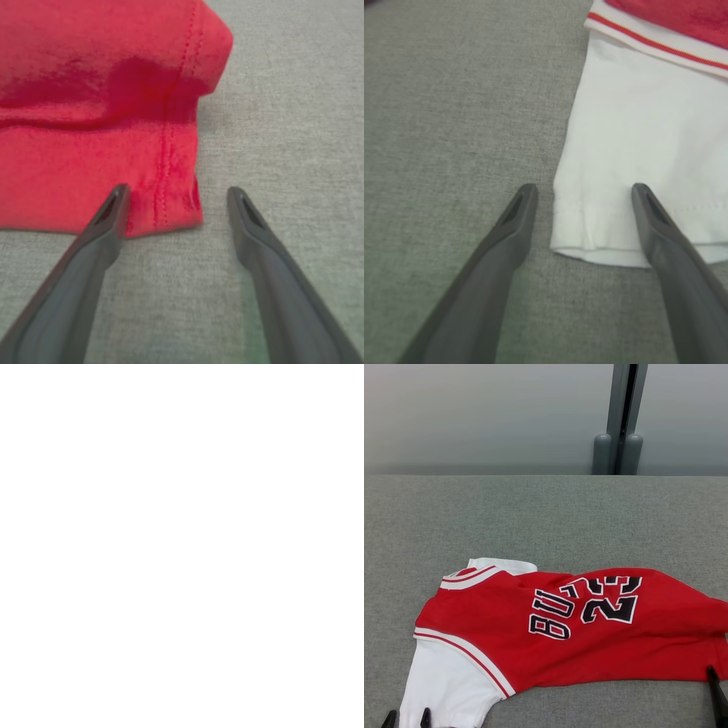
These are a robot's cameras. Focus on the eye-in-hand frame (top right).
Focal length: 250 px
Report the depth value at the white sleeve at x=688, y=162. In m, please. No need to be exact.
Looks like 0.10 m.
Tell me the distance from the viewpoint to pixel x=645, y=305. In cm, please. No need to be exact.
Depth: 8 cm.
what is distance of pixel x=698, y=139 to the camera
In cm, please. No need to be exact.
Pixel x=698, y=139 sits about 10 cm away.
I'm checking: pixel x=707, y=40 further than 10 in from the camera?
no
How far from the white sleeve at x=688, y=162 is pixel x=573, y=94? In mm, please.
I'd say 67 mm.
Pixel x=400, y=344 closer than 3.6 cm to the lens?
no
